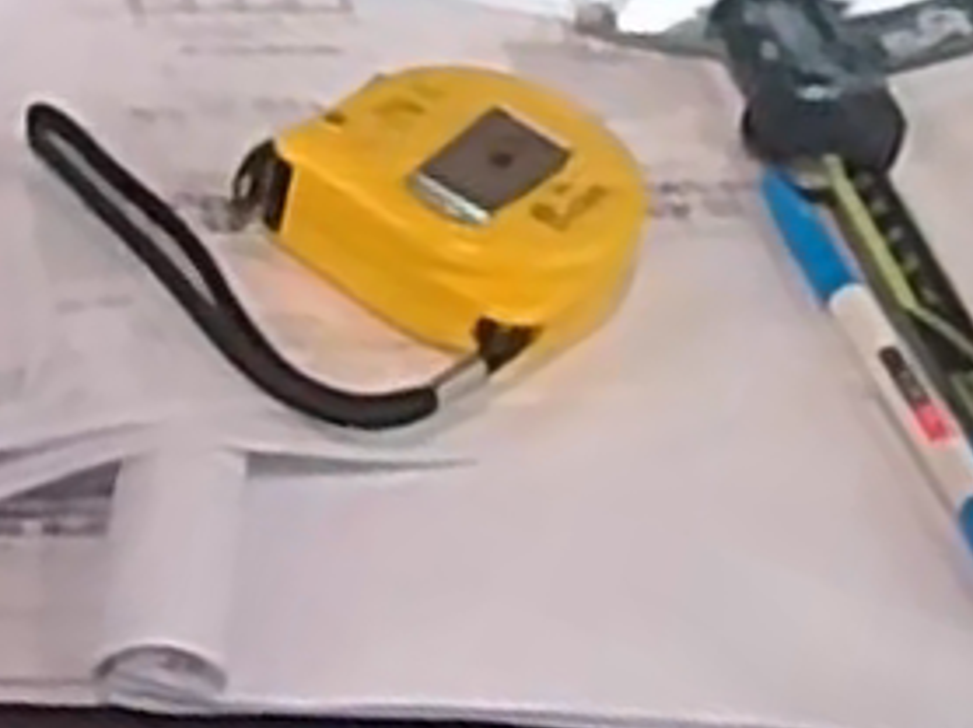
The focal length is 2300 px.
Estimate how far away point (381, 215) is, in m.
0.475
